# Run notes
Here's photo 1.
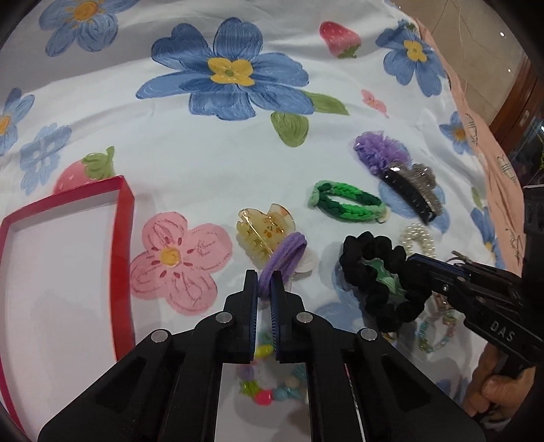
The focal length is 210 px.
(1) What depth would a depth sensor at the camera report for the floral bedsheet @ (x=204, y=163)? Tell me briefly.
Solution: The camera is 18.1 centimetres from the floral bedsheet @ (x=204, y=163).
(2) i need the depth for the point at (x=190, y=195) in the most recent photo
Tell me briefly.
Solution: The camera is 16.5 centimetres from the point at (x=190, y=195) in the most recent photo.
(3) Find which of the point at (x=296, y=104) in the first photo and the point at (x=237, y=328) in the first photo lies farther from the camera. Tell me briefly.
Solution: The point at (x=296, y=104) in the first photo.
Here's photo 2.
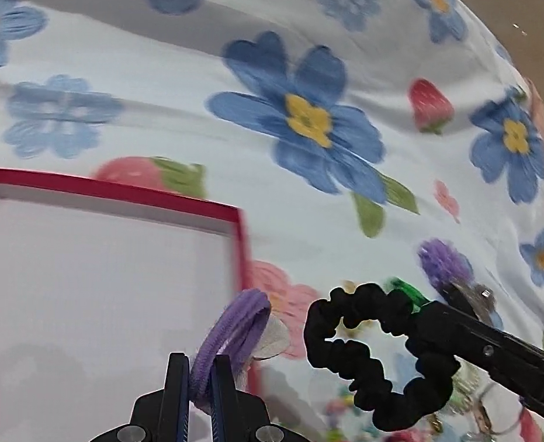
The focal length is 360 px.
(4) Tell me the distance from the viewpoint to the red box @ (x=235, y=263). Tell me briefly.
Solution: 26.1 centimetres or so.
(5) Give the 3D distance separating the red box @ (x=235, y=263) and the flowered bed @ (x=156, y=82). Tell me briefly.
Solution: ~22.5 centimetres
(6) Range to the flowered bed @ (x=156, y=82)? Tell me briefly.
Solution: Estimated at 35.5 centimetres.
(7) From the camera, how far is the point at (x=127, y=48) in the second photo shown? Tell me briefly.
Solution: Roughly 34.8 centimetres.
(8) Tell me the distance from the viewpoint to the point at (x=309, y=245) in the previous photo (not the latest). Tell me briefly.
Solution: Maybe 16.2 centimetres.
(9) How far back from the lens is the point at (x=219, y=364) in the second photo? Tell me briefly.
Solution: Depth: 11.0 centimetres.
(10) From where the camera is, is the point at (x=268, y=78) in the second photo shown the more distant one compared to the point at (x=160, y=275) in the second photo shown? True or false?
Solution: true
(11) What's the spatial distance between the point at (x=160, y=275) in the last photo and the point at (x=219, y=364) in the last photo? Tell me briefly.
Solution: They're about 13.9 centimetres apart.
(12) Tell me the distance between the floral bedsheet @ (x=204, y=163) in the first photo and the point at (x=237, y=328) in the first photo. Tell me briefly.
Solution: Looks like 14.9 centimetres.
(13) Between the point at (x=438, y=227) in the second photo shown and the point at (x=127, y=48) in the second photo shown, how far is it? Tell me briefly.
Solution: Best guess: 48.3 centimetres.
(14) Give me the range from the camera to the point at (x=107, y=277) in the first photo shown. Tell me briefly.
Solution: About 12.2 centimetres.
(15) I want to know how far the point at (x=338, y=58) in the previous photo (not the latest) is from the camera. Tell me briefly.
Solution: Somewhere near 33.3 centimetres.
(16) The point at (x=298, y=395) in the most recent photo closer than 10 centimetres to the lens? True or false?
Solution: false
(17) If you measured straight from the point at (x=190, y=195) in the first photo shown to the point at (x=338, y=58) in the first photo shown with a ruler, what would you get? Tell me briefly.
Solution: Estimated: 44.4 centimetres.
